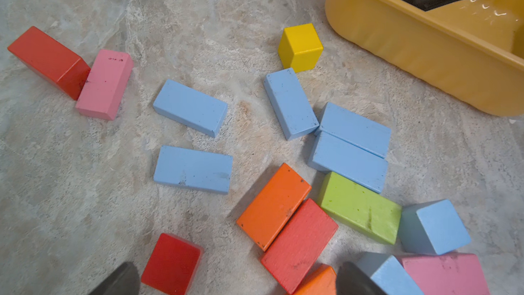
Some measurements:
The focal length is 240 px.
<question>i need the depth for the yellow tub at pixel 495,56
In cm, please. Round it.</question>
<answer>18 cm</answer>
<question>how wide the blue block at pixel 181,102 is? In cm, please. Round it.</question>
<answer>3 cm</answer>
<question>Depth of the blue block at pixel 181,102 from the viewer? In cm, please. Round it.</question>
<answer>20 cm</answer>
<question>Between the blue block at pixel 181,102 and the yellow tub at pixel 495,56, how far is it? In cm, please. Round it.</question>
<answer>24 cm</answer>
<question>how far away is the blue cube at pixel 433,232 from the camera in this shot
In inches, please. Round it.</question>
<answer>7 in</answer>
